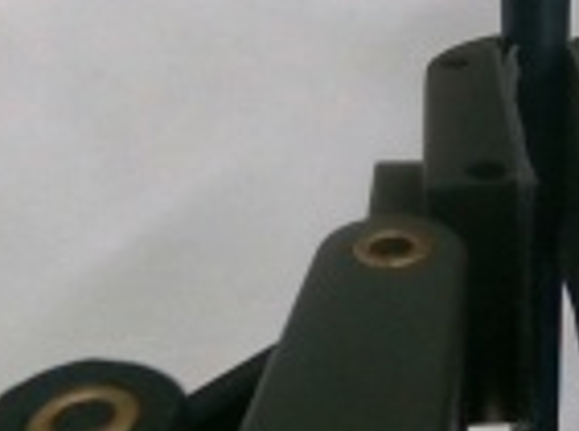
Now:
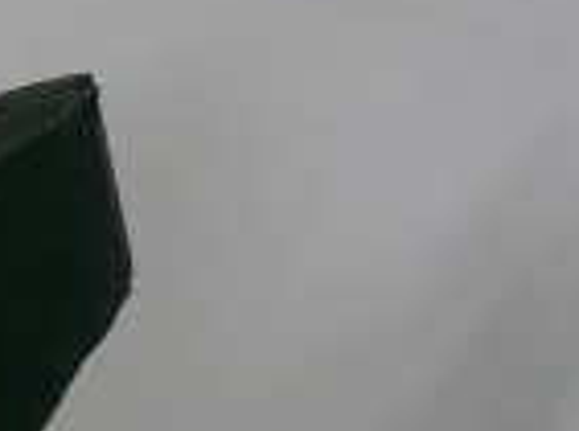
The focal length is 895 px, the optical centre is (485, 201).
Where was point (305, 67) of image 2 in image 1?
out of view
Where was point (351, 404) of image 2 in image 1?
out of view
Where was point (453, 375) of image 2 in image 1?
out of view
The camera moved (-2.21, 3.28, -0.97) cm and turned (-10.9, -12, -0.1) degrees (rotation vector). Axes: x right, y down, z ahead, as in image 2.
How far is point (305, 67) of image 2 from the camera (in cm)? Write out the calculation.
Match in image 1: out of view, so can't triangulate
Depth by eye ≈ 21.4 cm
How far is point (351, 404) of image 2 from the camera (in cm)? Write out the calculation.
Match in image 1: out of view, so can't triangulate
Depth by eye ≈ 17.5 cm
